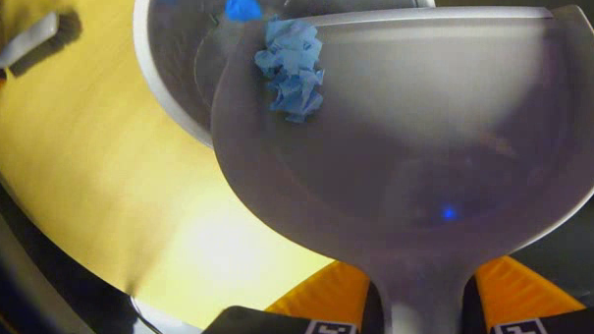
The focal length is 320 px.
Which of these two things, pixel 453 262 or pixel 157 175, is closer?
pixel 453 262

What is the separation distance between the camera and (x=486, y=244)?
0.358 ft

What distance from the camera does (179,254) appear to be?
45.6 centimetres

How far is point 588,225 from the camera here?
0.459 meters

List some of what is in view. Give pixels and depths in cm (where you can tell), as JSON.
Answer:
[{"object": "grey dustpan", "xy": [428, 138], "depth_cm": 15.0}, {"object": "broom", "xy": [23, 42]}, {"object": "crumpled blue paper scrap", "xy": [291, 69], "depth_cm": 17.4}, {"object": "desktop", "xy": [83, 138]}]

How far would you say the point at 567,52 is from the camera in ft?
0.366

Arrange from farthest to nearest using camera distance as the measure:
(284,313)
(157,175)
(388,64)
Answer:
(157,175)
(388,64)
(284,313)

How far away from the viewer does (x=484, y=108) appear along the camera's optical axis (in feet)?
0.450

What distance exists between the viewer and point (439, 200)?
0.143 m

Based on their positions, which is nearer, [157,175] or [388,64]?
[388,64]

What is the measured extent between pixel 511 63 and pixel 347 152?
106mm

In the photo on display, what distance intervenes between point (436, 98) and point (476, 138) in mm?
32

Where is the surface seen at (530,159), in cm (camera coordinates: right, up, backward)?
(11.4, 0.0, -12.4)

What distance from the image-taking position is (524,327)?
0.196 ft

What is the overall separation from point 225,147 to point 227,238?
1.141ft

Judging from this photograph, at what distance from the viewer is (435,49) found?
0.145 metres

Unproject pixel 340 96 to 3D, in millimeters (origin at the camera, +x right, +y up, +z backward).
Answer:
(23, 44, -169)

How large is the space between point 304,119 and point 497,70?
0.112 metres
